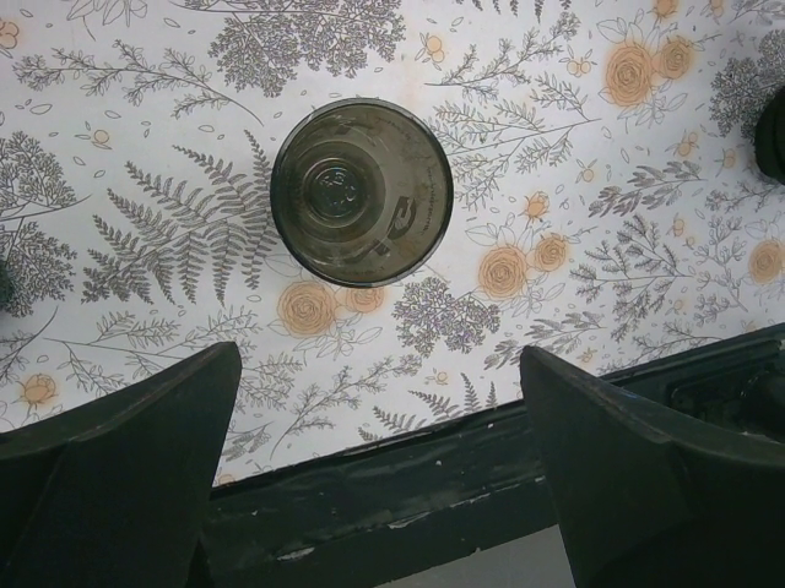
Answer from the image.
How far away does the lidless black cup at pixel (x=361, y=186) sit from the point where this was shot? Tell me briefly.
Answer: Roughly 318 mm from the viewpoint.
Not the length, the width: how wide is the lidless black cup at pixel (x=361, y=186)? Answer in a sentence.
Answer: It measures about 88 mm.
